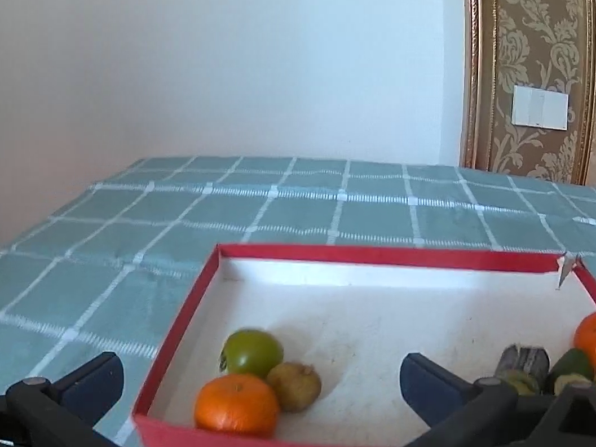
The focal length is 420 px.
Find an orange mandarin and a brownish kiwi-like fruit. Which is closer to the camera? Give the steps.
Orange mandarin: at (236, 402), depth ≈ 19.6 cm
Brownish kiwi-like fruit: at (294, 385), depth ≈ 22.2 cm
Comparison: 19.6 < 22.2
Answer: orange mandarin
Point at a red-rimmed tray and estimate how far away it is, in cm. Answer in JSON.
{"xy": [183, 324], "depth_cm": 27.0}
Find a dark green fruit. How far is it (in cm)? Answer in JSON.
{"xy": [568, 365], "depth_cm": 20.4}
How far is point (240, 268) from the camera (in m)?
0.352
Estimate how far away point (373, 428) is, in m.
0.217
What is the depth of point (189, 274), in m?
0.378
